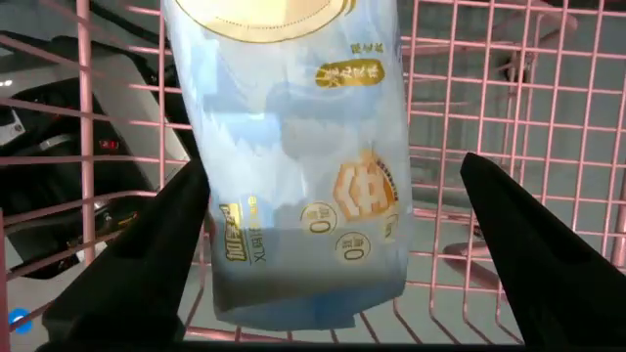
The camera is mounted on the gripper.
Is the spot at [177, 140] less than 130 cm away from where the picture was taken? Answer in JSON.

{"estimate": true}

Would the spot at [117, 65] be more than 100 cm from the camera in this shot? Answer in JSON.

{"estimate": false}

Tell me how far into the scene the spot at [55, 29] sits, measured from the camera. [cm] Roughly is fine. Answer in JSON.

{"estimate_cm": 75}

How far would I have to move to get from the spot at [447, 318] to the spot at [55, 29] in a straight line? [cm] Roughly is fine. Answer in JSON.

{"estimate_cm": 120}

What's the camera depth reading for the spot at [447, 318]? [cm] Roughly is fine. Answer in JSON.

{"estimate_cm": 81}

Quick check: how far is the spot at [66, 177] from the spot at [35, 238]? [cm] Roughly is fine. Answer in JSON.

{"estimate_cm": 20}

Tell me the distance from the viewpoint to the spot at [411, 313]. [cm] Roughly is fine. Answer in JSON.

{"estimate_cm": 78}

